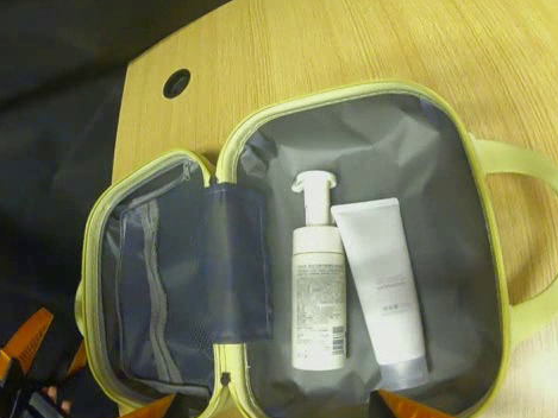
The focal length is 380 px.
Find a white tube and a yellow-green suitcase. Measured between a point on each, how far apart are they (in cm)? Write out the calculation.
White tube: pixel (390, 280), depth ≈ 28.0 cm
Yellow-green suitcase: pixel (340, 101), depth ≈ 30.0 cm
Gap in the image plane ≈ 17.0 cm
Depth gap = 30.0 - 28.0 = 2.0 cm
Total distance = √(gap in the image plane² + depth gap²) = √(17.0² + 2.0²) = 17.1 cm
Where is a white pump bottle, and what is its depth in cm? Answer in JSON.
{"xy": [319, 298], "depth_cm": 29.9}
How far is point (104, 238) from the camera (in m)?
0.441
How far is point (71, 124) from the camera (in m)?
0.634
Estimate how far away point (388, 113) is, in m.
0.290
